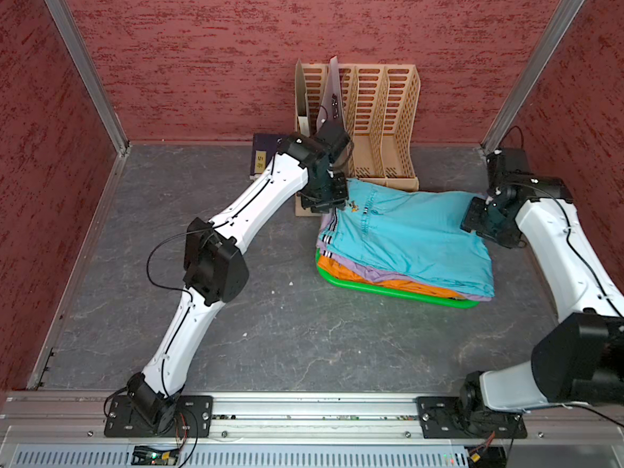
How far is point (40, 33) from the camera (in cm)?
86.7
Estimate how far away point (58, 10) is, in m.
0.902
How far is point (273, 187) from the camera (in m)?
0.622
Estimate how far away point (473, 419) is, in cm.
69.1
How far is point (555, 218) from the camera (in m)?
0.527
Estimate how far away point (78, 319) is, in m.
0.879
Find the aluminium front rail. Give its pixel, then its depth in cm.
(579, 447), 78.5 cm
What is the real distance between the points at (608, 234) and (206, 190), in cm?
96.9
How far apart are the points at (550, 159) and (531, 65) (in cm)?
25.4
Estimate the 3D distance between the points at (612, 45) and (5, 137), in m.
1.251
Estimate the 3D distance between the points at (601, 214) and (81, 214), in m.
1.261
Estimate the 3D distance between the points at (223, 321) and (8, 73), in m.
0.684
